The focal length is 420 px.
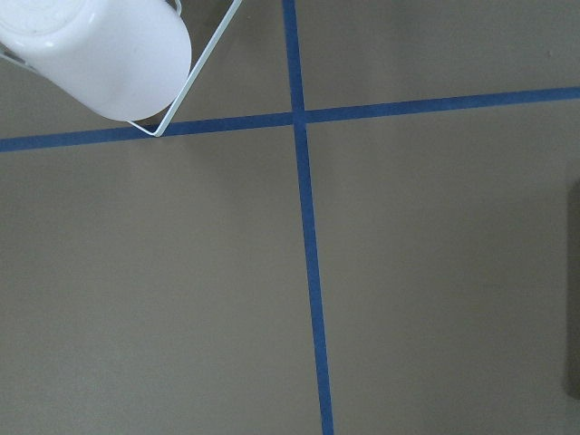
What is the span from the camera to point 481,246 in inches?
13.90

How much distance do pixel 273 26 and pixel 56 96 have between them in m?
0.177

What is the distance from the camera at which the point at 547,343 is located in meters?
0.364

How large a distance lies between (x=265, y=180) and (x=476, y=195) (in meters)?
0.174

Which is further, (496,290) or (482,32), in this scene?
(496,290)

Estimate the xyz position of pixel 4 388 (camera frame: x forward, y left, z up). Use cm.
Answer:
(34.9, 23.8, -14.1)

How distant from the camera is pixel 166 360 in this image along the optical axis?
1.155 feet

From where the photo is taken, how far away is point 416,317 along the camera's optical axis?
14.07 inches

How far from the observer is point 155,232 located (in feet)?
1.118

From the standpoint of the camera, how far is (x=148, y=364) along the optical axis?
13.85 inches

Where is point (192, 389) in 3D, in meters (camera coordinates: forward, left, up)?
(0.356, 0.083, -0.143)

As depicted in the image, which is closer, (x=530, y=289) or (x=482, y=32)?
(x=482, y=32)

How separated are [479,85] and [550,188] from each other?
0.105m

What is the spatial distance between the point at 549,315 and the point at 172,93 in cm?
35.0

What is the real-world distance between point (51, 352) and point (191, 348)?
116mm

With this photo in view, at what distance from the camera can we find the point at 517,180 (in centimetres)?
34.9

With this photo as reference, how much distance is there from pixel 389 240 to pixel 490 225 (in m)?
0.086

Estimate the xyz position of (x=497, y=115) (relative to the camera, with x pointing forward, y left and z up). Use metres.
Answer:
(0.342, -0.168, 0.085)

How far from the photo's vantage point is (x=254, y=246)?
34.5cm

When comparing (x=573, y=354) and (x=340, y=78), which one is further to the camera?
(x=573, y=354)

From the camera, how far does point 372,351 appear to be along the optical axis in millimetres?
359
